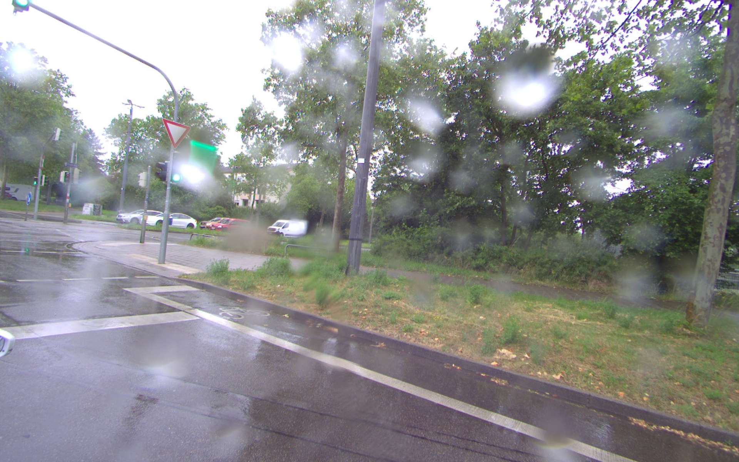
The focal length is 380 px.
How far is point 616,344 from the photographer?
19.3 feet

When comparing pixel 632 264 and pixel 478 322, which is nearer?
pixel 478 322

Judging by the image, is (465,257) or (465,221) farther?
(465,221)

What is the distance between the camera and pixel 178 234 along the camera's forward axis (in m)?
26.6

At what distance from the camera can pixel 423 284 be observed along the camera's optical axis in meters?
9.64

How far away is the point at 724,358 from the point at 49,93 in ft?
187

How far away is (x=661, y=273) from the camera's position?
43.9 ft

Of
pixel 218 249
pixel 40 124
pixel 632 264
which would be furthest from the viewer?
pixel 40 124

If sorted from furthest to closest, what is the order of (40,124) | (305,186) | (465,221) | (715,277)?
(305,186) → (40,124) → (465,221) → (715,277)

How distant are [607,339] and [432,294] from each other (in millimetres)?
3352

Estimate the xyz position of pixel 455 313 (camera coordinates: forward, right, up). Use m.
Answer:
(7.16, 1.58, -1.30)

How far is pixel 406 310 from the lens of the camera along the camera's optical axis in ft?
23.4

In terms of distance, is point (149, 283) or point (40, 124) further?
point (40, 124)

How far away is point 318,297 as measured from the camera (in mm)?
7216

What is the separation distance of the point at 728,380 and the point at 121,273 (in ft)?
36.7

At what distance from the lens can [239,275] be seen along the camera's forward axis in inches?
366

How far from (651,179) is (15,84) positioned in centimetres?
5190

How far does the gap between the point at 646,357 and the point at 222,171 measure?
44.0m

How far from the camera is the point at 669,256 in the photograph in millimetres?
12402

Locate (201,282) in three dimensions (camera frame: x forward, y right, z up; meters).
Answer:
(8.71, -3.89, -0.90)

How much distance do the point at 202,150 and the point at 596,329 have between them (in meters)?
45.6

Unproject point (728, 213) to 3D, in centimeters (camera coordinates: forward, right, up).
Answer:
(621, 583, 45)

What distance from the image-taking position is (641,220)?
1296 cm
